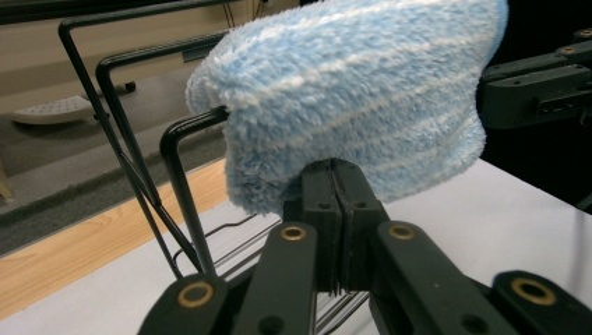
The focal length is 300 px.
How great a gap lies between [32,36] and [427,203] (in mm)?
1270

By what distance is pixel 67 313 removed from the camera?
288mm

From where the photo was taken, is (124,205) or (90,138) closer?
(124,205)

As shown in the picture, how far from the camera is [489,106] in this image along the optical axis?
15.2 centimetres

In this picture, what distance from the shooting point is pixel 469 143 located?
15.0 centimetres

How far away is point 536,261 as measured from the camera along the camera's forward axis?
363mm

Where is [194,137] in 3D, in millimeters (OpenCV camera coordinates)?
(-519, -154, 1544)

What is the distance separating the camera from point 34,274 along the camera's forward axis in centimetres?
33.2

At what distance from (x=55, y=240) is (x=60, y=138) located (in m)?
1.371

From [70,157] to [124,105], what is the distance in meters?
0.457

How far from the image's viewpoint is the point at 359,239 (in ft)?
0.258

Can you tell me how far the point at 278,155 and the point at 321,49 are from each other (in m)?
0.035

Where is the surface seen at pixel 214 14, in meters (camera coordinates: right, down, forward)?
(-0.364, -0.678, 1.334)

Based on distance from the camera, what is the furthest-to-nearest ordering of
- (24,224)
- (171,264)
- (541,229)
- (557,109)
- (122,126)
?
(24,224)
(541,229)
(171,264)
(557,109)
(122,126)

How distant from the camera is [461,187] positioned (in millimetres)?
455

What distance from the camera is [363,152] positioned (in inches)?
4.53

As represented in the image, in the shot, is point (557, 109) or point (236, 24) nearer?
point (557, 109)
